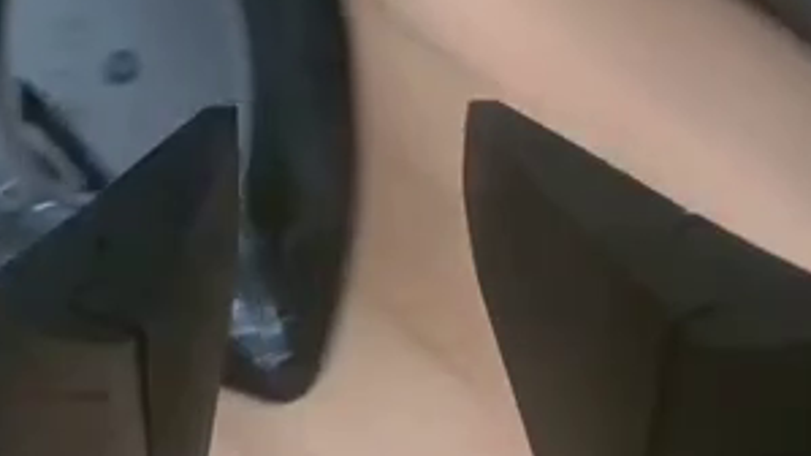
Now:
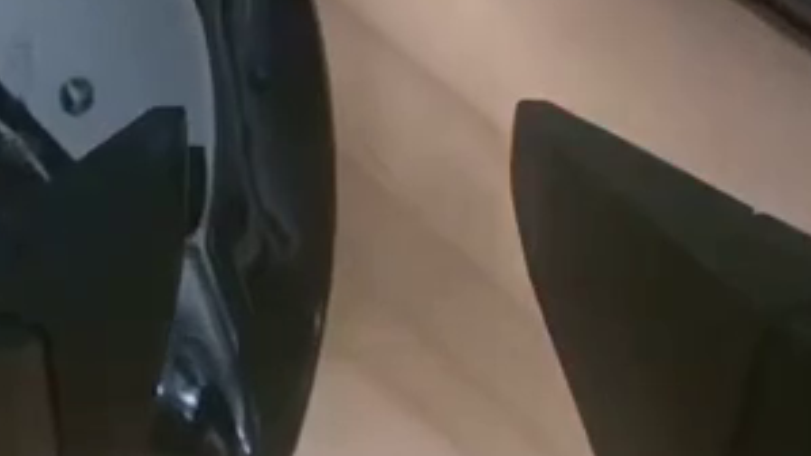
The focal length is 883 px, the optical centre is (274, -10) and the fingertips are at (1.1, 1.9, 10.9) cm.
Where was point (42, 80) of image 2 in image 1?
[88, 53]
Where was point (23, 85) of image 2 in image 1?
[70, 57]
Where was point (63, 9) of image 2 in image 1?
out of view
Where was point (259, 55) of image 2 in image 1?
[294, 36]
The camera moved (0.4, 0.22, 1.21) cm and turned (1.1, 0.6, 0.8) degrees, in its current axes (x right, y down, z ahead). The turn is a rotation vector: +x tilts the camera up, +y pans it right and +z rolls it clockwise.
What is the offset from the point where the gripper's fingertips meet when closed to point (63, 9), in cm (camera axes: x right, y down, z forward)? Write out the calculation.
Match in image 1: out of view, so can't triangulate
Depth ≈ 13.0 cm
Right of the camera = (x - centre x) * depth / focal length = (63 - 274) * 13.0 / 883 = -3.1 cm
Down from the camera = (y - centre y) * depth / focal length = (9 - (-10)) * 13.0 / 883 = 0.3 cm
From the fingertips = (right, down, depth) - fingertips = (-3.1, 0.3, 13.0) - (1.1, 1.9, 10.9) = (-4.2, -1.6, 2.1) cm
Between the fingers? no
